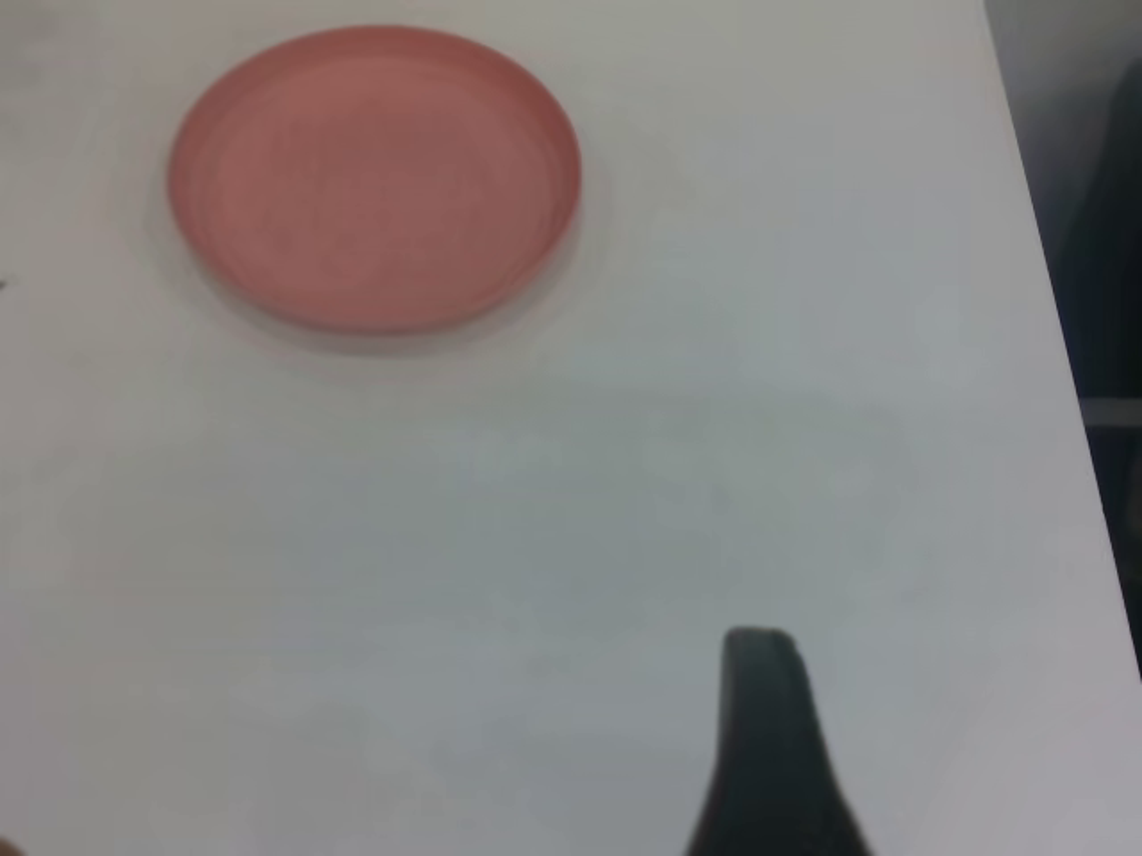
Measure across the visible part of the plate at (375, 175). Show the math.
Actual size ≈ 20.7 cm
Edge pixels: (168, 180), (580, 180)
Size in the image = 580 - 168 = 412 px
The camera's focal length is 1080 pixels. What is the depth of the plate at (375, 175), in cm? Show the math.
Depth = focal length · actual size / size in the image = 1080 · 20.7 / 412 = 54.3 cm
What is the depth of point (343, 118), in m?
0.58
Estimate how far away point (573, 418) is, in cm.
49.9
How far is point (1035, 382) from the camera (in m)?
0.53
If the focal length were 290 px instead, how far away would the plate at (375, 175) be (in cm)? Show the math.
Depth = focal length · actual size / size in the image = 290 · 20.7 / 412 = 14.6 cm
